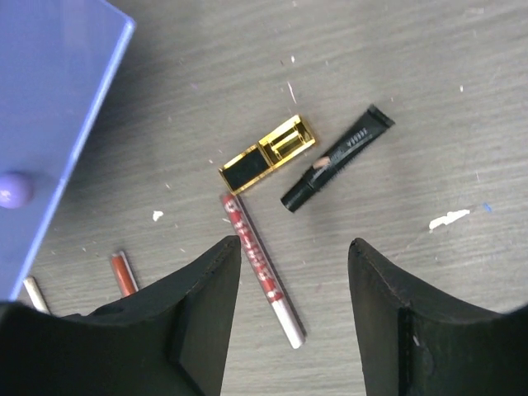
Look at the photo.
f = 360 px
what sideways move puts the gripper in line with the black tube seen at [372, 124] in m?
Answer: Right: 0.055m
How far does the arm still need to advance before the fingertips are even with the black tube in m?
Answer: 0.123m
